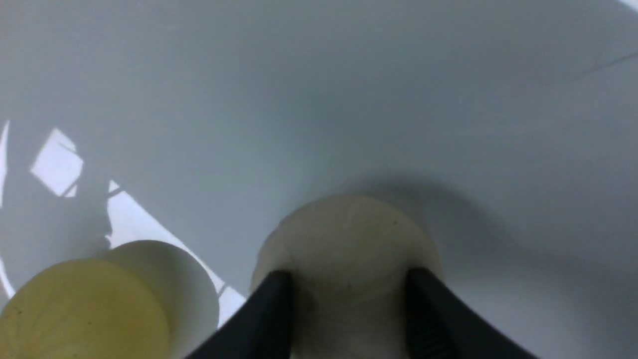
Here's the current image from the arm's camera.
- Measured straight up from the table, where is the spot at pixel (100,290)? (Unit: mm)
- 24 mm
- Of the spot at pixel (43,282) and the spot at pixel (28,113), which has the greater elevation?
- the spot at pixel (43,282)
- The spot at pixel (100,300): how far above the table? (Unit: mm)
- 26 mm
